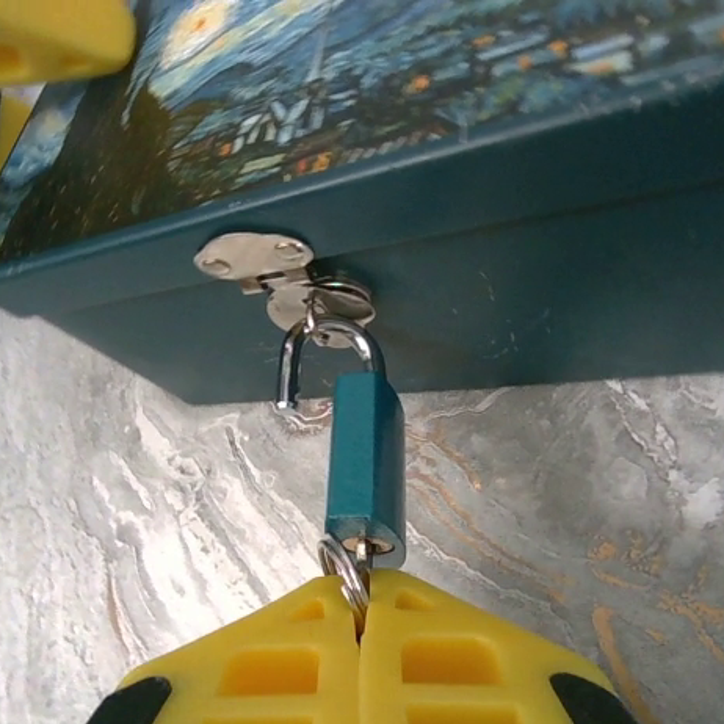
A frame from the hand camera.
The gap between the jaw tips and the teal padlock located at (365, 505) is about 2.1 centimetres.
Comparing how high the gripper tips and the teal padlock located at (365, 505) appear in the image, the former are lower.
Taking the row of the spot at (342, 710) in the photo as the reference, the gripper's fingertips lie above it.
